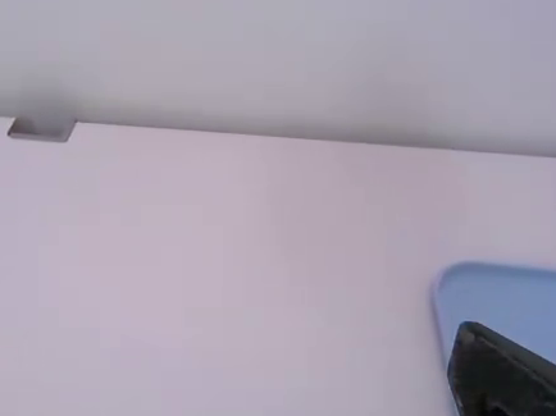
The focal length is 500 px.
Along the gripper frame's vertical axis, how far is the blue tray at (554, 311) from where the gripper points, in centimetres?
You'd move 17.4 centimetres down.

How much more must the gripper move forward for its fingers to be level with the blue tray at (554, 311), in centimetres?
20.7 centimetres ahead.

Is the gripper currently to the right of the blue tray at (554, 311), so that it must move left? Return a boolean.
False

